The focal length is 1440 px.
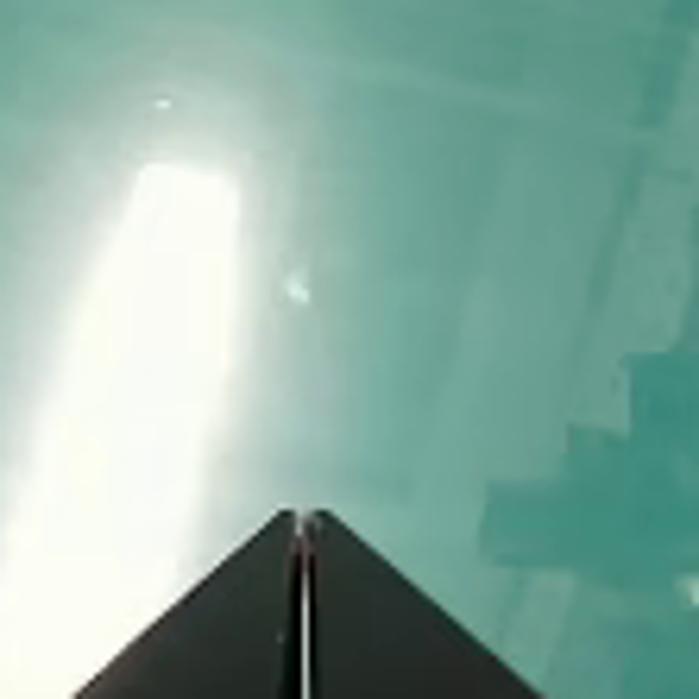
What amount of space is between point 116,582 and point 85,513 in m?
0.020

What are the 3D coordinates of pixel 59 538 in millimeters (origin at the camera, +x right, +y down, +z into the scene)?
(-77, 51, 382)

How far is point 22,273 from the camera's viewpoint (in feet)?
1.269

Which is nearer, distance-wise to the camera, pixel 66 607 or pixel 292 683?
pixel 292 683

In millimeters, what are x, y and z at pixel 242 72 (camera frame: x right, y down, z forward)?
(-29, -74, 384)

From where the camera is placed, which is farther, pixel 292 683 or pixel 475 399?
pixel 475 399

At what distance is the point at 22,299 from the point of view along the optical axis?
15.21 inches

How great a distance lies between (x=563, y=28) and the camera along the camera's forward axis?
37.5 cm

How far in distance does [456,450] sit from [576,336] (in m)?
0.042

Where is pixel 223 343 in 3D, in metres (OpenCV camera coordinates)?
(-0.033, -0.002, 0.382)

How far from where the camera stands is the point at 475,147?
377mm

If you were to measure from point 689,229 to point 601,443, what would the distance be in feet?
0.192

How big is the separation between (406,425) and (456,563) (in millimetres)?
38

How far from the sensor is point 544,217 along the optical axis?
0.375 m

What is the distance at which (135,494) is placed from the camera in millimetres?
381

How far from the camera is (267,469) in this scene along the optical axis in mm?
380

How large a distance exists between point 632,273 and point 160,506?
0.136 meters

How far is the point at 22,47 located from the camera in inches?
15.37

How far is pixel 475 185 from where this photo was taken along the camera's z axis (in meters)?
0.377

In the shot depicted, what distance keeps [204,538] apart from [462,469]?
0.229 feet

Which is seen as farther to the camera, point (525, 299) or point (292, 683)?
point (525, 299)
